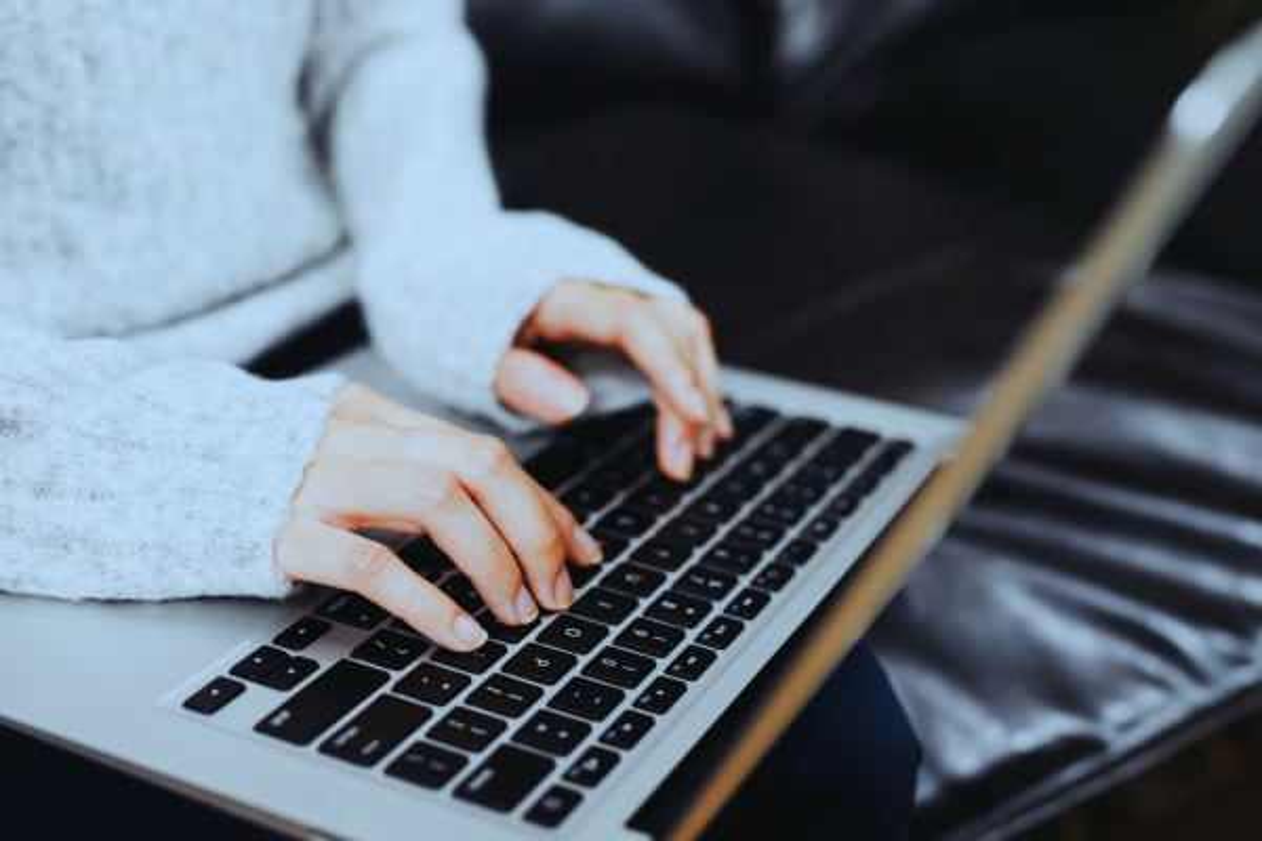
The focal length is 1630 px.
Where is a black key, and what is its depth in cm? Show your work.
Pixel: (322, 703)
Edges: (263, 734), (379, 669)
Span in the image = √((379 − 263)² + (734 − 669)²) = 133 px
True span ≈ 3.8 cm
Distance from the camera = focal length × true span ÷ span in the image = 1630 × 3.8 ÷ 133 = 46.6 cm
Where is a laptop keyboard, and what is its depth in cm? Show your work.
Pixel: (594, 646)
Edges: (322, 753), (909, 444)
Span in the image = √((909 − 322)² + (753 − 444)²) = 663 px
True span ≈ 20.3 cm
Distance from the camera = focal length × true span ÷ span in the image = 1630 × 20.3 ÷ 663 = 49.9 cm
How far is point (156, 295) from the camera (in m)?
0.601
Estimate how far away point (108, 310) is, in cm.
58.3
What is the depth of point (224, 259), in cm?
63.0
